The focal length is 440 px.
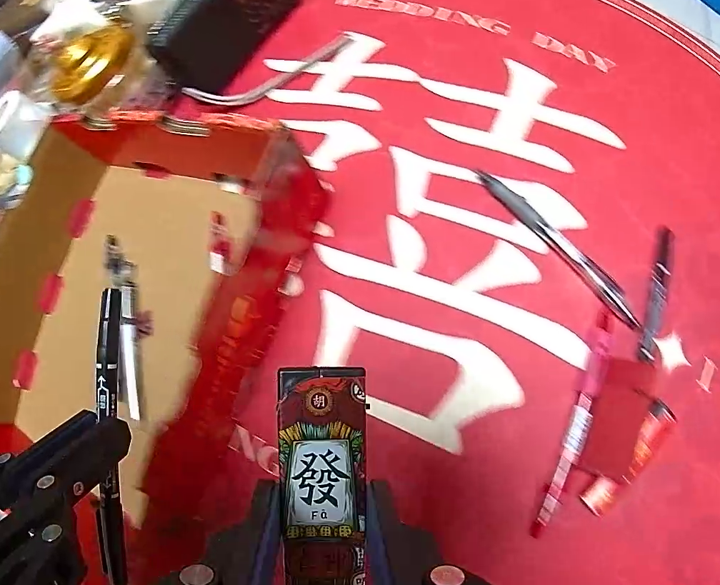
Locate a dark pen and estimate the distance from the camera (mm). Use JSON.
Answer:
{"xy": [656, 290], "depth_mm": 235}

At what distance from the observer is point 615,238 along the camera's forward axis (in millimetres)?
254

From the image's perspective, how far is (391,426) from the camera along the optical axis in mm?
253

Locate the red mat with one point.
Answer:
(711, 176)

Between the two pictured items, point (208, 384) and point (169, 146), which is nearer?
point (208, 384)

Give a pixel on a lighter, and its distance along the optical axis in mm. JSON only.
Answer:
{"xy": [323, 461], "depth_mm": 109}

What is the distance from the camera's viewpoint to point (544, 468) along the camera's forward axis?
0.743 ft

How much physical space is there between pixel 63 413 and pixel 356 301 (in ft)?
0.886

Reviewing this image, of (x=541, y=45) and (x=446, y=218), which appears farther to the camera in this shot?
(x=541, y=45)

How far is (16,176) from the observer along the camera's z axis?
41.4 centimetres

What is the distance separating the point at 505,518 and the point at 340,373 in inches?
7.03

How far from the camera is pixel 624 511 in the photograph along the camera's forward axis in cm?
20.7

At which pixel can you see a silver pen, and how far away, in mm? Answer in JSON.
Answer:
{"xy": [554, 241], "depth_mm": 257}

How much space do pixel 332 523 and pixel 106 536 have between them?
11.9 centimetres

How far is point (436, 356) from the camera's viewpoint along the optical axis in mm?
259

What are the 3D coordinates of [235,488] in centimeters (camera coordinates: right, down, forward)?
(-8.2, 12.8, 26.2)

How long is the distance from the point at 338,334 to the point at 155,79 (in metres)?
0.285

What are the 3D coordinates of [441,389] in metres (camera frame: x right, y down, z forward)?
(0.048, 0.056, 0.253)

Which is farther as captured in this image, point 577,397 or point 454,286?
point 454,286

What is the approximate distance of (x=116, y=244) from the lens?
0.337 metres

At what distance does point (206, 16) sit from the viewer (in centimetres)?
29.5

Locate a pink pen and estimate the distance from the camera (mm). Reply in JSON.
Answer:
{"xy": [576, 418], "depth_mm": 225}
